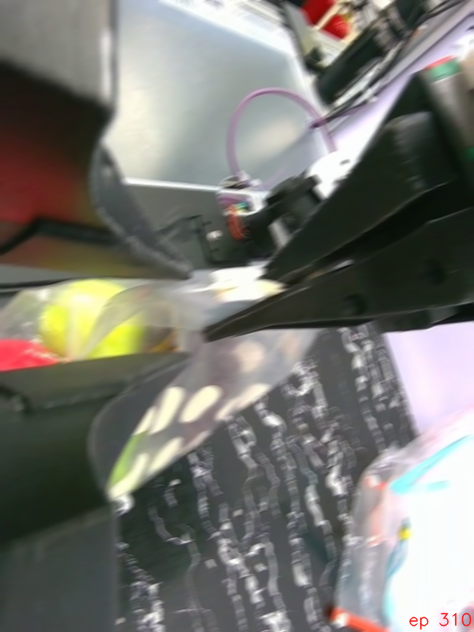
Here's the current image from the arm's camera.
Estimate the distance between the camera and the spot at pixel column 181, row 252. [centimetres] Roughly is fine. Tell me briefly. The depth is 50 centimeters.
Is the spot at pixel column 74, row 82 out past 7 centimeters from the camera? No
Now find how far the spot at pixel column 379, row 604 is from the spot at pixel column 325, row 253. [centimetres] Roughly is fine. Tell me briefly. roughly 59 centimeters
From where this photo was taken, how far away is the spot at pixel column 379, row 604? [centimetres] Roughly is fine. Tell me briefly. The depth is 52 centimeters.
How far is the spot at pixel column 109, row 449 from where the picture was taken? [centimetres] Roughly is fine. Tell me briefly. Close to 8 centimeters.
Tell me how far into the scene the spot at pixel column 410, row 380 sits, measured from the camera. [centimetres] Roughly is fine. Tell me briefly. Estimated at 72 centimeters.
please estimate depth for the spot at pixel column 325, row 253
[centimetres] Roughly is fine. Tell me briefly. Looks like 14 centimeters.
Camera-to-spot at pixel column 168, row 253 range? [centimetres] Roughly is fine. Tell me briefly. 12 centimeters, roughly.
